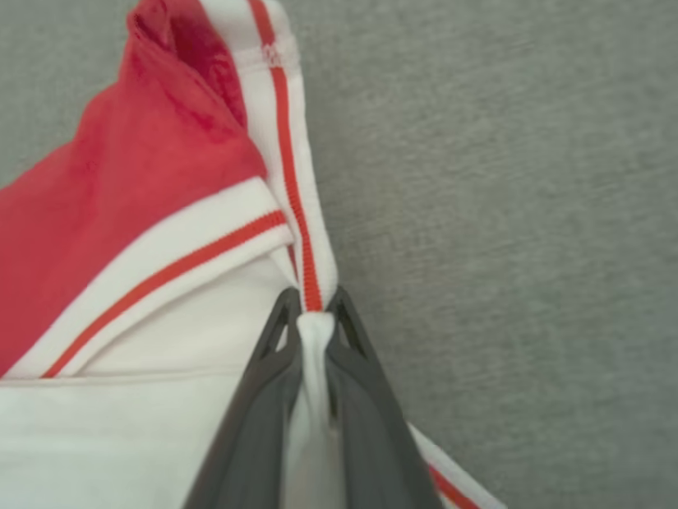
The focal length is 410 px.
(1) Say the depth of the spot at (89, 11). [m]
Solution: 0.153 metres.
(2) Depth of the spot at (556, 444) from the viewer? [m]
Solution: Its depth is about 0.105 metres.
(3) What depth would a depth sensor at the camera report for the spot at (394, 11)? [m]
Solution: Its depth is about 0.130 metres.
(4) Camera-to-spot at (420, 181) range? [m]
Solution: It's roughly 0.120 metres from the lens.
